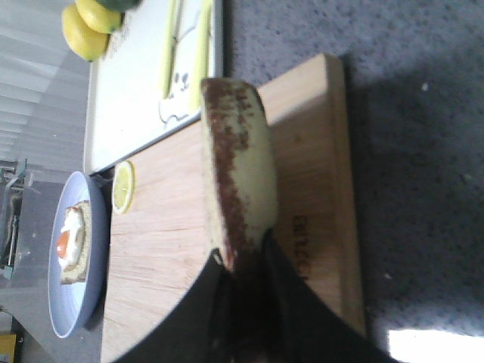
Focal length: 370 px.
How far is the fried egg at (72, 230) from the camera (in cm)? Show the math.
True size: about 9.0 cm
Edge pixels: (64, 269), (77, 207)
Size in the image = sqrt((77 - 64)^2 + (269 - 207)^2) = 63 px
Depth = focal length * true size / size in the image = 370 * 9.0 / 63 = 52.9 cm
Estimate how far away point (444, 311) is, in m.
0.15
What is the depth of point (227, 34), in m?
0.32
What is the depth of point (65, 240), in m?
0.52
